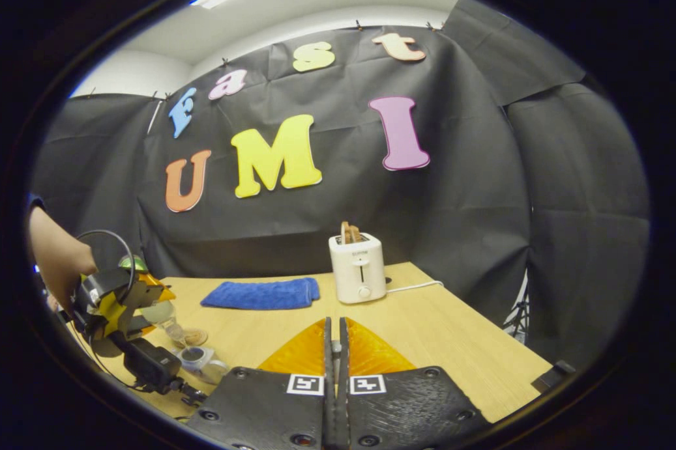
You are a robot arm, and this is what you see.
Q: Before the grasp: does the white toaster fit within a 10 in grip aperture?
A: Yes.
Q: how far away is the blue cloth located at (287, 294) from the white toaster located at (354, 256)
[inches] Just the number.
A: 9.4
